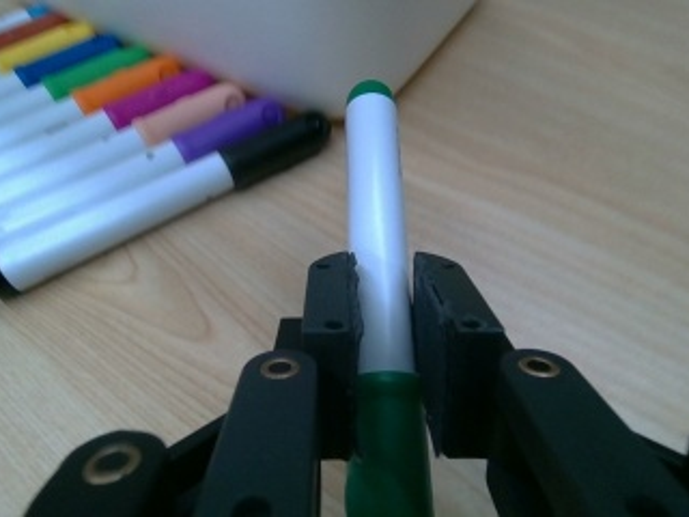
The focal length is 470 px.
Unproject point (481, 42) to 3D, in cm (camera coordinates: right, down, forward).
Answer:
(7.2, -11.3, 24.4)

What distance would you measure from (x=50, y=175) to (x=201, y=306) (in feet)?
0.26

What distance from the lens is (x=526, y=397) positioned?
6.2cm

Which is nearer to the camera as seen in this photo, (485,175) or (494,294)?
(494,294)

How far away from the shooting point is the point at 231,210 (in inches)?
7.14

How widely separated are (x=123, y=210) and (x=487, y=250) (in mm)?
130

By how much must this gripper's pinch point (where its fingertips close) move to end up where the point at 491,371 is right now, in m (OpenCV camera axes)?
(0.015, 0.011, -0.038)

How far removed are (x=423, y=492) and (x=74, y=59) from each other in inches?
9.03

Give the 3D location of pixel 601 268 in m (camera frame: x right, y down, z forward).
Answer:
(0.092, 0.003, 0.166)

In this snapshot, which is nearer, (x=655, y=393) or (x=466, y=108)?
(x=655, y=393)

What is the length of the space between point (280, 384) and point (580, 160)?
0.18 m

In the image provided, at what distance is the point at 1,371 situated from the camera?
0.14m

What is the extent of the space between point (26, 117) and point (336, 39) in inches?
5.14

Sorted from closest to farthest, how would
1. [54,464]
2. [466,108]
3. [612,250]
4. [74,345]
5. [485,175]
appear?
[54,464], [74,345], [612,250], [485,175], [466,108]

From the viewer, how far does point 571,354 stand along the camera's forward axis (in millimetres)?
148

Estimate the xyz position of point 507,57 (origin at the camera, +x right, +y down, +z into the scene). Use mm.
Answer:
(83, -102, 237)

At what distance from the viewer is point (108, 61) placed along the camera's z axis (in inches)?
8.26

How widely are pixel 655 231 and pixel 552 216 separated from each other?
3.8cm

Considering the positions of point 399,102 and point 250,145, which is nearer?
point 250,145

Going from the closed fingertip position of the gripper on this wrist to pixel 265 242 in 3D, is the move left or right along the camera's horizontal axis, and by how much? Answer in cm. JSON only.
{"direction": "left", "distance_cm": 3.8}

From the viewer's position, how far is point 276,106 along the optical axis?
7.61 inches

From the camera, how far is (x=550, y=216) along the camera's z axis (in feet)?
0.59

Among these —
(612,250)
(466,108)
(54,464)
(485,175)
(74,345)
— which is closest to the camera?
(54,464)

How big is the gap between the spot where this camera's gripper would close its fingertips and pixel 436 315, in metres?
0.03

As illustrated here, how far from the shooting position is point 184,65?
21.0cm

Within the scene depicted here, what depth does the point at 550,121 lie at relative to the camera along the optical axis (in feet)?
0.69

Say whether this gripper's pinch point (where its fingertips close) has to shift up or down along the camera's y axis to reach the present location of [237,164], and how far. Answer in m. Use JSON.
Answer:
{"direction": "up", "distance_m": 0.042}
